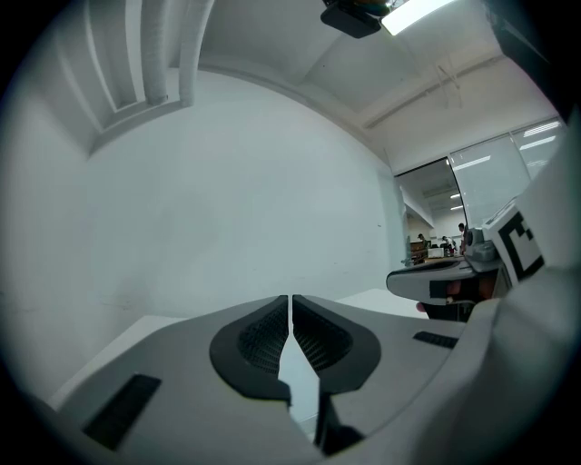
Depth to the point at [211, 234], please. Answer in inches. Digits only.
21.3
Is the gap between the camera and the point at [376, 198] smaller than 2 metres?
Yes.
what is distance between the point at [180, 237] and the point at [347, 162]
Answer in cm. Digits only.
125.9
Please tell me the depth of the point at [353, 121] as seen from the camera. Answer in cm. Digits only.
152.3
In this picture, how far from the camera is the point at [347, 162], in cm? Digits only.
105.2
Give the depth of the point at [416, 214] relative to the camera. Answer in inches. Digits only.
101.1
